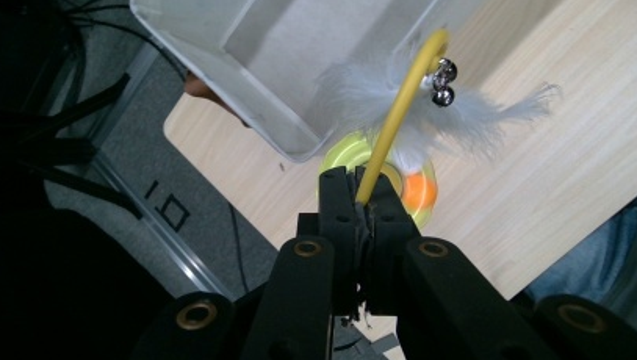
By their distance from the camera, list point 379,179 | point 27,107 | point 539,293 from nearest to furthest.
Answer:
1. point 379,179
2. point 539,293
3. point 27,107

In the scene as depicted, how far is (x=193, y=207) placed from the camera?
1.34m

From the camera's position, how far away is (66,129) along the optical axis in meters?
1.42

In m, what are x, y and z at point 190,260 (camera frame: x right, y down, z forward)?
(-0.519, 0.327, 1.377)

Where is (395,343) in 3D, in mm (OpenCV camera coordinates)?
(121, 257, 531)

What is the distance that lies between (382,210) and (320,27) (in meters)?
0.48

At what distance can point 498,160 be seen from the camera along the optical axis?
0.47 meters

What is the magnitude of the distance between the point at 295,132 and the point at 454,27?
252 mm

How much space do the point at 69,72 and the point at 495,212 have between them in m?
1.71

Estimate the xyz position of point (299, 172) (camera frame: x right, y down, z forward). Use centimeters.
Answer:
(-3.0, -1.1, 55.0)

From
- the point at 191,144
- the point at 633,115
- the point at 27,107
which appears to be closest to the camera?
the point at 633,115

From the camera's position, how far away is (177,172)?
1.35 metres

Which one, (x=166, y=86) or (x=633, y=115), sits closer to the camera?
(x=633, y=115)

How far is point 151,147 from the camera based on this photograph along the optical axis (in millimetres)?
1371

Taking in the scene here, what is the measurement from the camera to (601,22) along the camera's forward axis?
0.42 metres

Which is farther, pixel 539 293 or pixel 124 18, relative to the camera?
pixel 124 18

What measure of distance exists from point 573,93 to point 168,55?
1.31 metres

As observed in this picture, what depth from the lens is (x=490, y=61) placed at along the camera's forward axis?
457 millimetres

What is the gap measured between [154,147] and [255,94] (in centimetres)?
105.0

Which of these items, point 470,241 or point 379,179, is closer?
point 379,179

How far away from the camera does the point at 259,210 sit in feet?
1.89

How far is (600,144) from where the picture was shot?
43.2 centimetres

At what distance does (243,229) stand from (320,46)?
0.91 meters
